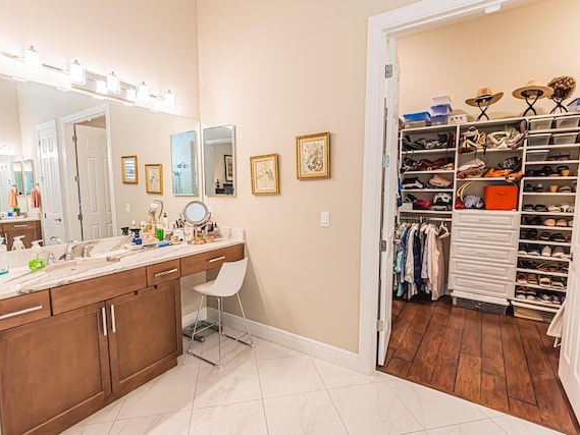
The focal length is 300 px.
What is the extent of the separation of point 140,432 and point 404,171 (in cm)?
370

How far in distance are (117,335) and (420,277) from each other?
314 cm

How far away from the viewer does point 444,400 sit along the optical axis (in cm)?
197

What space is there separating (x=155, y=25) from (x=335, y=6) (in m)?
1.55

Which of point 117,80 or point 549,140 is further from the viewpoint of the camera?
point 549,140

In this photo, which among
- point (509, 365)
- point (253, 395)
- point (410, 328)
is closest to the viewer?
point (253, 395)

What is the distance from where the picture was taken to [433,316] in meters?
3.27

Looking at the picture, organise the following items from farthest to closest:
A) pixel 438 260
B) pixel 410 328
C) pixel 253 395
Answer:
1. pixel 438 260
2. pixel 410 328
3. pixel 253 395

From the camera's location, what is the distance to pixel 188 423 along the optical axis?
1.77 metres

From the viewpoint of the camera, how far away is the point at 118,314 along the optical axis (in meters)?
1.90

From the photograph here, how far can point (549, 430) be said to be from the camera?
1.73 meters

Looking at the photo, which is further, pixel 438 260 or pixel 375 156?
pixel 438 260

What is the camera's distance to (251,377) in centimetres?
220

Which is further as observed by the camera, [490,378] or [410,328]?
[410,328]

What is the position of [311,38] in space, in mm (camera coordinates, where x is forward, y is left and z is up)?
(2252, -157, 1333)

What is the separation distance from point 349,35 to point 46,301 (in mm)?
2432

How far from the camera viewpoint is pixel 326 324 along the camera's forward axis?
7.87ft

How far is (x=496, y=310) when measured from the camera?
10.9ft

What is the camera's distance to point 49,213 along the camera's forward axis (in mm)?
2051

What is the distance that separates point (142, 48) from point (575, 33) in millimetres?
4276

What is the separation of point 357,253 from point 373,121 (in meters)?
0.92

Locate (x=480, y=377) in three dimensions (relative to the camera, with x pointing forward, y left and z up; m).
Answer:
(2.22, -1.37, -1.15)

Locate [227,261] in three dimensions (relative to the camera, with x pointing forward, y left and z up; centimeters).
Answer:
(269, 56, -39)
